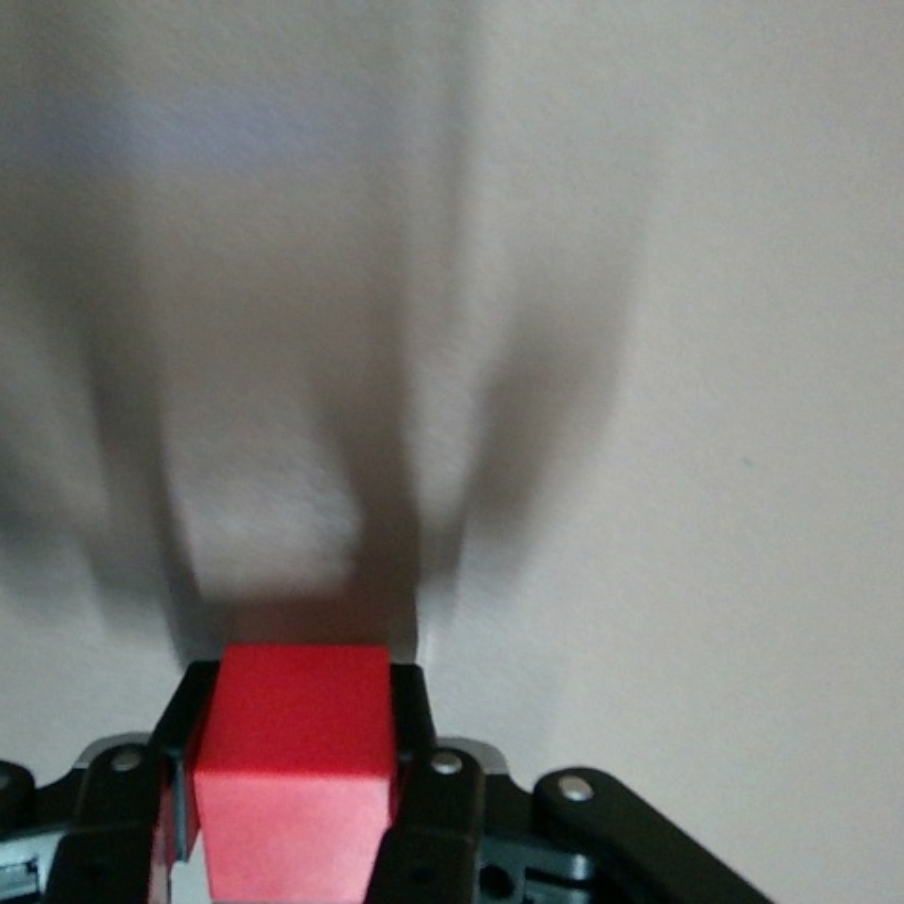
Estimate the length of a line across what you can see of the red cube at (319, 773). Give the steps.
Real span ≈ 3.3 cm
Edge pixels: (194, 772), (394, 775)
Apparent span = √((394 - 194)² + (775 - 772)²) = 200 px
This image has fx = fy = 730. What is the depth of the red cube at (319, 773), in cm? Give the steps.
Depth = focal length × real span / apparent span = 730 × 3.3 / 200 = 12.0 cm
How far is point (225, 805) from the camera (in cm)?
12.2
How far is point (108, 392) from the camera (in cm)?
12.5
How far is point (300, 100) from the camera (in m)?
0.105
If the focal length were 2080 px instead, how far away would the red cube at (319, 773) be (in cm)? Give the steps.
Depth = focal length × real span / apparent span = 2080 × 3.3 / 200 = 34.3 cm
